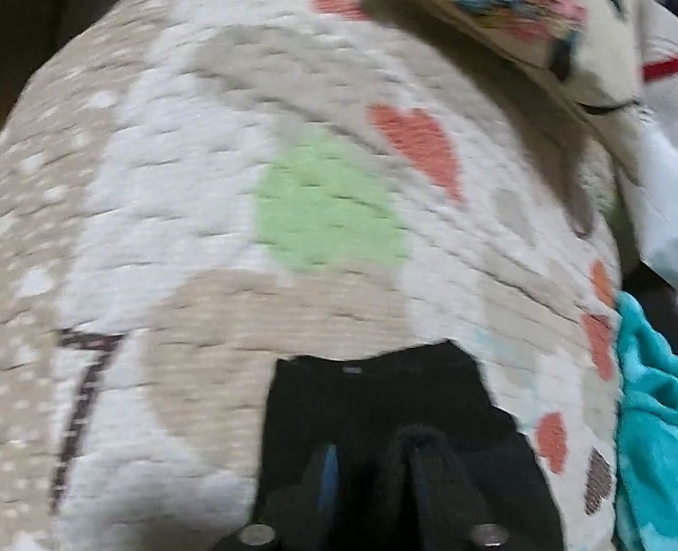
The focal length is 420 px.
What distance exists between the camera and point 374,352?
0.625 feet

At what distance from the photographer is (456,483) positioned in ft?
0.296

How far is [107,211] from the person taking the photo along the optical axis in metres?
0.144

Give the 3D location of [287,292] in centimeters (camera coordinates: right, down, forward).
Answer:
(-2.1, 0.7, 17.2)

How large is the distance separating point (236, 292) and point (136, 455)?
7.0 centimetres

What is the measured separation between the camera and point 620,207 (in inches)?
21.96

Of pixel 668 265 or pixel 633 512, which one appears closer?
pixel 633 512

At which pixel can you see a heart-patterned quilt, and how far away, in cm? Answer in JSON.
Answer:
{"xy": [238, 154], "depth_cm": 18.3}

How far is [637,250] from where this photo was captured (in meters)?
0.563

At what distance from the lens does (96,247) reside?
136 mm

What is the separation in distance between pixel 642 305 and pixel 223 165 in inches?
26.60

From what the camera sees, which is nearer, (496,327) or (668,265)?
(496,327)

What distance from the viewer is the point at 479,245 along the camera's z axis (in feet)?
0.976

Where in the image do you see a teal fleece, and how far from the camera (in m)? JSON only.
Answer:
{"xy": [656, 414], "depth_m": 0.357}

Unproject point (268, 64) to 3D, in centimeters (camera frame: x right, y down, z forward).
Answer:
(-4.1, -12.1, 21.5)

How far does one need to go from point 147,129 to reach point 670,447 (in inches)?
21.06

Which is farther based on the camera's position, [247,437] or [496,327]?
[496,327]

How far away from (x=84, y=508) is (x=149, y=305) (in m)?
0.073

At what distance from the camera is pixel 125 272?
137 millimetres
